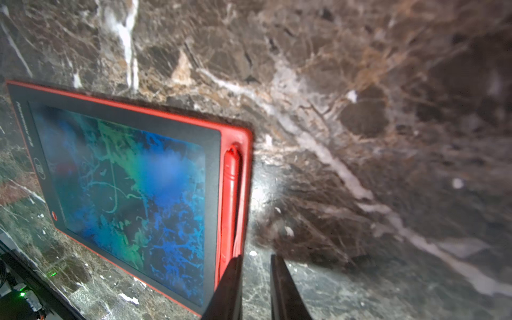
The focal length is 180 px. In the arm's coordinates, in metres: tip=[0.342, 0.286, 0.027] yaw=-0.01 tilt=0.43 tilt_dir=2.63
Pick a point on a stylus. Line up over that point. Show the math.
Stylus: pixel (231, 194)
Going straight down, the gripper lands at: (261, 251)
Gap right in the image: about -0.013 m
Gap up in the image: about 0.035 m
Image right, in the arm's axes = (cos(yaw), sin(yaw)) = (cos(-0.01), sin(-0.01)) = (1.000, -0.010)
Image up, in the arm's axes = (-sin(yaw), cos(yaw)) = (0.010, 1.000)
Move = gap right * image right + gap up * image up = -0.013 * (1.000, -0.010) + 0.035 * (0.010, 1.000) = (-0.013, 0.035) m
Goal = tip + move = (0.342, 0.286) + (-0.013, 0.035) = (0.329, 0.321) m
Length of the move = sqrt((-0.013)^2 + 0.035^2) = 0.037 m
Lined up before the move (within 0.02 m)? 0.037 >= 0.02, so no
